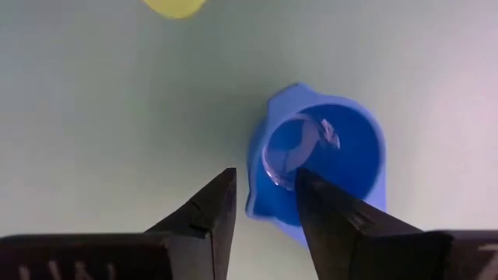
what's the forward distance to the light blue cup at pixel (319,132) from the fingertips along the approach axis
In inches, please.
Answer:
1.0 in in the pointing direction.
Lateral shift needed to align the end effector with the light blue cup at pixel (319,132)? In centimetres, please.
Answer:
Something like 2.5 cm to the right.
